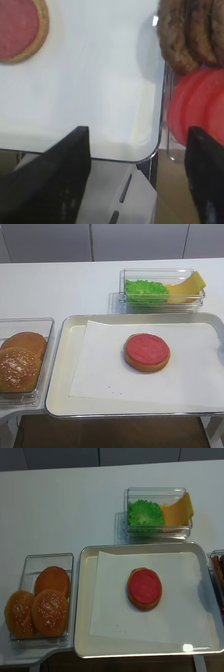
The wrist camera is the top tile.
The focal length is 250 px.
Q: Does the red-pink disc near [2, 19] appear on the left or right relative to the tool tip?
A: left
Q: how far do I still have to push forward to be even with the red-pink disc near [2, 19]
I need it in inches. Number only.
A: 6.7
